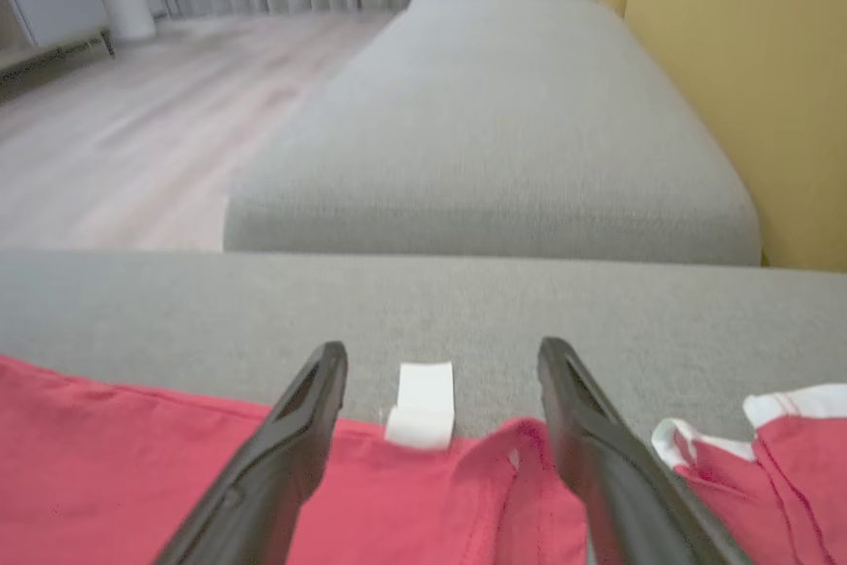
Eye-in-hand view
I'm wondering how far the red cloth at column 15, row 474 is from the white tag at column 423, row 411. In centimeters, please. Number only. 16.6
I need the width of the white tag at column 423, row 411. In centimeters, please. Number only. 2.6
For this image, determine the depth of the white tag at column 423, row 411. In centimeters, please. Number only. 20.6
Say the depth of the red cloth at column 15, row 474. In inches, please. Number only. 7.3
